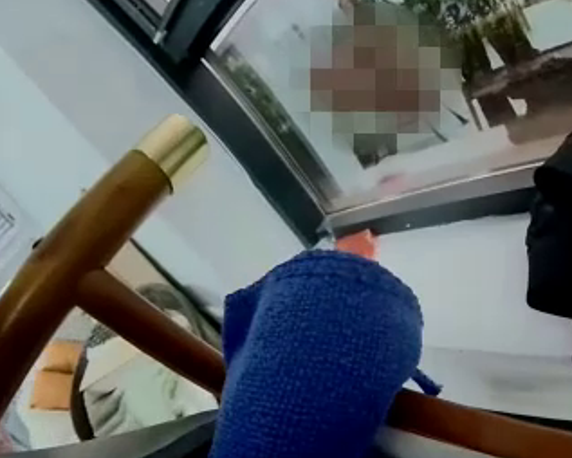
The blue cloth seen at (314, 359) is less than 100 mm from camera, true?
yes
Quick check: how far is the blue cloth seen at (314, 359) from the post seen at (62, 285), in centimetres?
9.4 cm
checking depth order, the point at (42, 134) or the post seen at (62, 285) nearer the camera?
the post seen at (62, 285)
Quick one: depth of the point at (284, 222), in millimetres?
741 mm
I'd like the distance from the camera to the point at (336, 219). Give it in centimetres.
76.0 cm
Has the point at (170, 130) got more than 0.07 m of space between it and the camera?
yes
